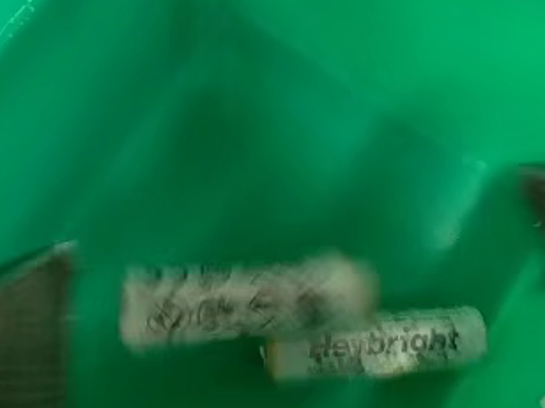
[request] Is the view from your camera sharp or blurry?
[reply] Blurry
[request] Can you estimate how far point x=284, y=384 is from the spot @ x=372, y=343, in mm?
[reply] 23
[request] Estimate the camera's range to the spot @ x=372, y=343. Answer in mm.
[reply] 160
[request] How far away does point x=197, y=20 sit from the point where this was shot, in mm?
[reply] 169
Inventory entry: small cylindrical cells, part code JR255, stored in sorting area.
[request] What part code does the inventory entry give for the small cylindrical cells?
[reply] JR255
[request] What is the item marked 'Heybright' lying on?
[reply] A smooth green surface
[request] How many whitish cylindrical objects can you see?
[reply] Two
